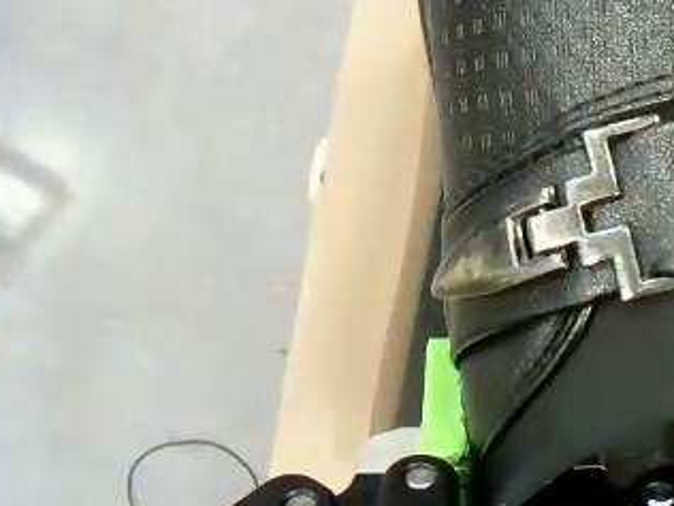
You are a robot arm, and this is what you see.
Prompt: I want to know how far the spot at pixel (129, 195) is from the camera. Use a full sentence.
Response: The z-distance from the camera to the spot at pixel (129, 195) is 116.7 cm.

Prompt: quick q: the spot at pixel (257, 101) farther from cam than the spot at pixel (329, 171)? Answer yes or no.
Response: yes

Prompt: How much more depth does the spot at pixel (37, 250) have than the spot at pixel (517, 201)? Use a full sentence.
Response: Along the optical axis, the spot at pixel (37, 250) is offset behind the spot at pixel (517, 201) by 109.4 cm.

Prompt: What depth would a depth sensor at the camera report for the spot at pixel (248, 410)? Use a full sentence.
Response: The range from the camera to the spot at pixel (248, 410) is 117.4 cm.

